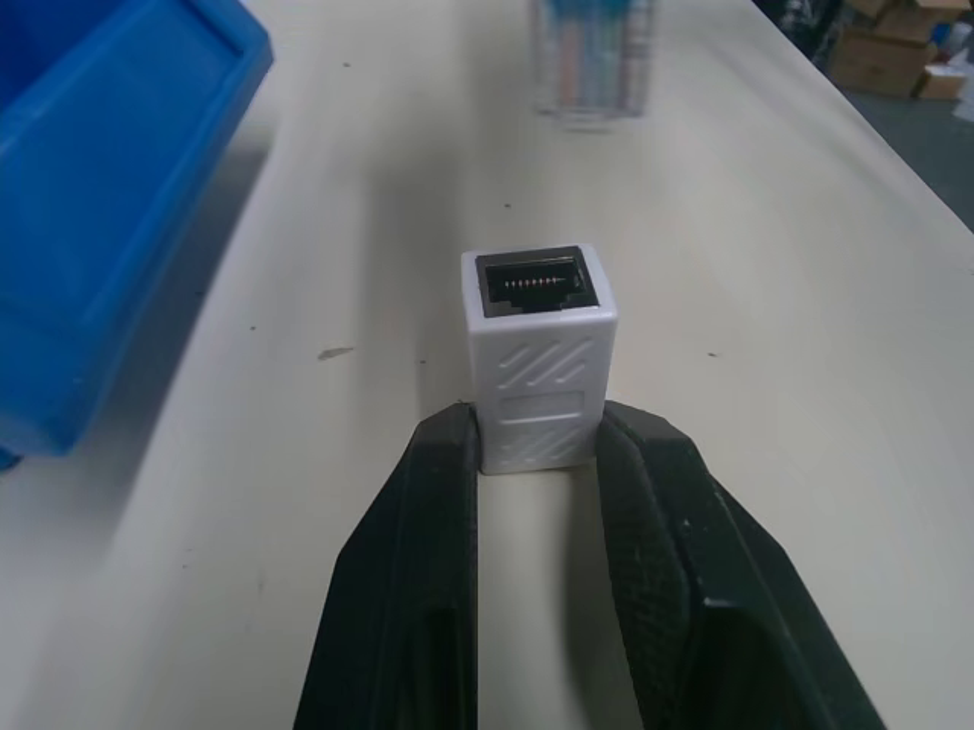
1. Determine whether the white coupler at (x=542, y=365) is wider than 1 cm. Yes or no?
yes
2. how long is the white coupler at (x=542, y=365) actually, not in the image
It comes to about 3.6 cm.
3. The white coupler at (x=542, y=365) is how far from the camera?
The white coupler at (x=542, y=365) sits about 8.6 cm away.
